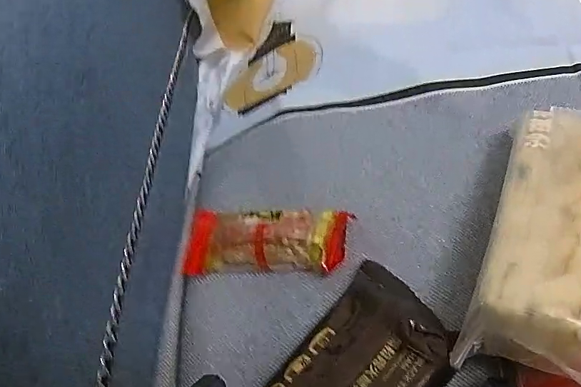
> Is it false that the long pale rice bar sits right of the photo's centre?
No
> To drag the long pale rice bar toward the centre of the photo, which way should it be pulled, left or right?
Left
